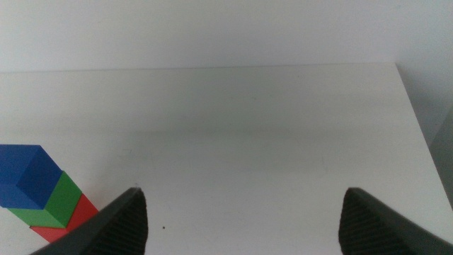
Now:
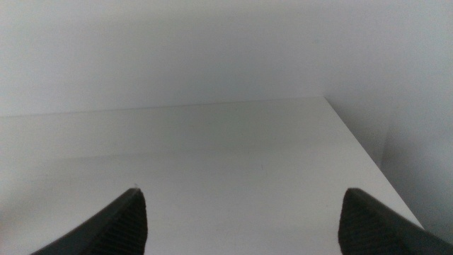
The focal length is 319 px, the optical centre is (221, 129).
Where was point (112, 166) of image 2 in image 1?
[186, 146]
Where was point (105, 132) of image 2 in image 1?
[175, 101]
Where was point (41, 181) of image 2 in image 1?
[129, 158]
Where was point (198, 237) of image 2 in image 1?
[268, 237]
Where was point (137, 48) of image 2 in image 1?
[202, 12]
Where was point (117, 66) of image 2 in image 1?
[181, 30]
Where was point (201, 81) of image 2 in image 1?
[266, 45]
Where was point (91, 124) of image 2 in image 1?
[160, 88]
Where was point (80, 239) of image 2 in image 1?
on the gripper
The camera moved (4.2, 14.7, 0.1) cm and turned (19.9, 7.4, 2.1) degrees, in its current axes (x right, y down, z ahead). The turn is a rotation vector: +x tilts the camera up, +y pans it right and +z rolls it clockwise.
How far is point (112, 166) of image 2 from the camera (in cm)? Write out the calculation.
Same point in image 1: (186, 146)
Lens distortion: small
Corrected for the turn = (186, 146) rotated by (-19.9, -7.4, -2.1) degrees = (141, 268)
Shift in y = 268 - 166 = 102 px
Pixels from centre = 268 - 129 = 139 px
Depth = (focal length * move down - pixels from centre * move ahead) / shift = (319 * 14.7 - 139 * 0.1) / 102 = (4689.3 - 13.9) / 102 = 4675.4 / 102 = 45.8 cm
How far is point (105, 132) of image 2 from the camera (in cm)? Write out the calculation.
Same point in image 1: (175, 101)
Lens distortion: small
Corrected for the turn = (175, 101) rotated by (-19.9, -7.4, -2.1) degrees = (130, 217)
Shift in y = 217 - 132 = 85 px
Pixels from centre = 217 - 129 = 88 px
Depth = (focal length * move down - pixels from centre * move ahead) / shift = (319 * 14.7 - 88 * 0.1) / 85 = (4689.3 - 8.8) / 85 = 4680.5 / 85 = 55.1 cm
